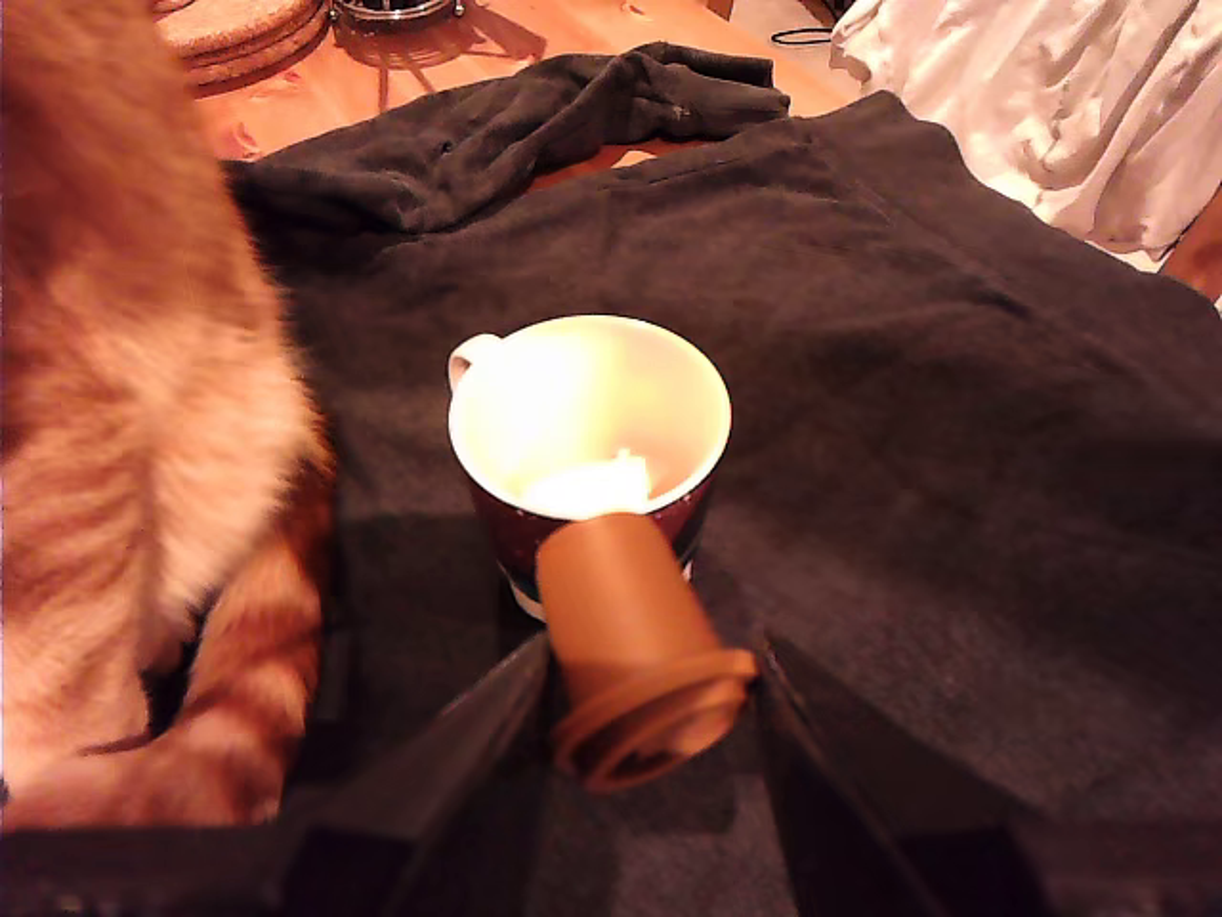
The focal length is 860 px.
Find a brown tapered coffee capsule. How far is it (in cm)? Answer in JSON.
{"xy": [655, 686], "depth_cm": 10.9}
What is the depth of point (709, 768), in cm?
26.1
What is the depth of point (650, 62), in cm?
46.9
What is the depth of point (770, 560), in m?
0.31
